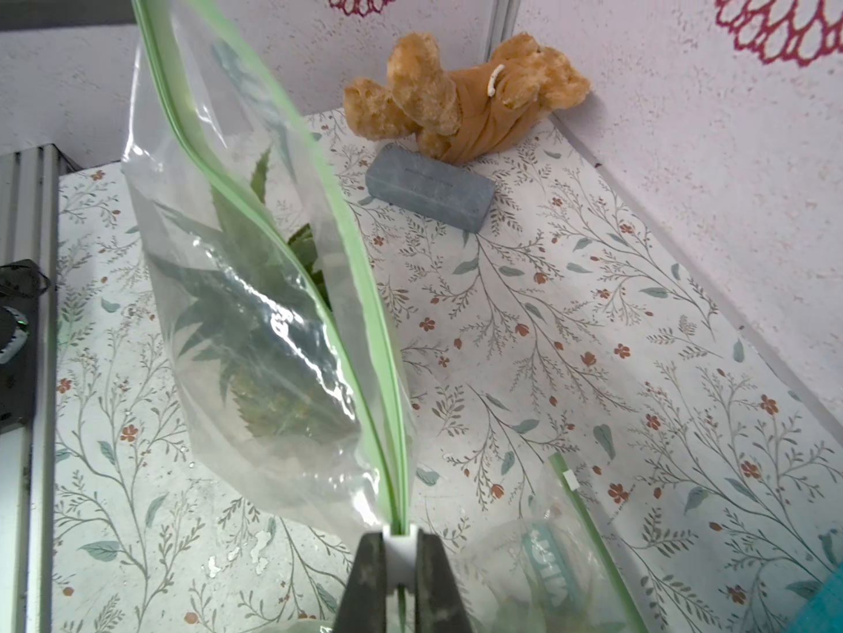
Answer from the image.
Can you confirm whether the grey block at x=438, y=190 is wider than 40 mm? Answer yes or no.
yes
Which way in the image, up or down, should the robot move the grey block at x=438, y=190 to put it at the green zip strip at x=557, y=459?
down
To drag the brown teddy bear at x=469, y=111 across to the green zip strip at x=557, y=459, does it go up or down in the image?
down
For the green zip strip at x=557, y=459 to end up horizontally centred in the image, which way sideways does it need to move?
left
